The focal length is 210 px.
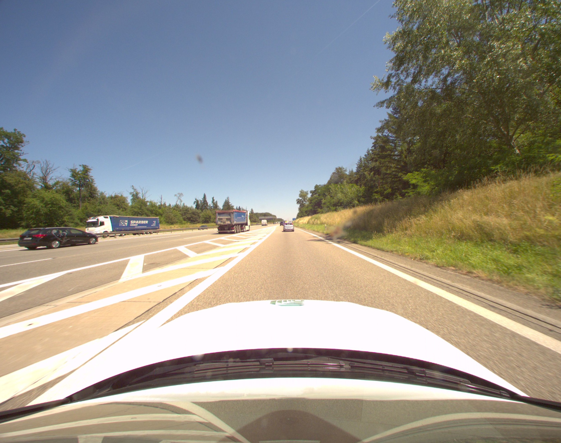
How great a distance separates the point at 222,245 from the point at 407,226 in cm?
1151

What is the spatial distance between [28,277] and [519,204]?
16.5 m

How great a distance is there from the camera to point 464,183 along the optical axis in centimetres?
1580

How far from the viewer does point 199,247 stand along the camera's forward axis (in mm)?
13709

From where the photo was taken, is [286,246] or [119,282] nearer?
[119,282]

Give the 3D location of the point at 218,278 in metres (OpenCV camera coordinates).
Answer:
(-1.85, 1.59, 5.86)

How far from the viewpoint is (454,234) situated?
731cm

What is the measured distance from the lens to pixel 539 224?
565 cm

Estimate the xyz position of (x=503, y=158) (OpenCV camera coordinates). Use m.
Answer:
(11.64, -3.26, 11.16)

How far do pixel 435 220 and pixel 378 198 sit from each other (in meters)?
38.4

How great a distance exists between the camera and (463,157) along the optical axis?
14.8 m

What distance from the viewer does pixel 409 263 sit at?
283 inches

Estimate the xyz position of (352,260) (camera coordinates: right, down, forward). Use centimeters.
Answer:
(259, 153, 800)

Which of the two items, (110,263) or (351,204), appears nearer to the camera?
(110,263)

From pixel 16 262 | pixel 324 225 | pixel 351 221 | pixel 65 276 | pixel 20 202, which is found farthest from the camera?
pixel 20 202

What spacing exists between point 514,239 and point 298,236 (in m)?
15.9

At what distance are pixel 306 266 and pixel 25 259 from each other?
1351 cm

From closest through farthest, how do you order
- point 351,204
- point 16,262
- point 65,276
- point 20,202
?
point 65,276, point 16,262, point 351,204, point 20,202

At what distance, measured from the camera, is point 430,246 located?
838cm

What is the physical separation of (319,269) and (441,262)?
3.72m

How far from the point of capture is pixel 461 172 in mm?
17919

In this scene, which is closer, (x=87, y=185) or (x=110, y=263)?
(x=110, y=263)

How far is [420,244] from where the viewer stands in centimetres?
908
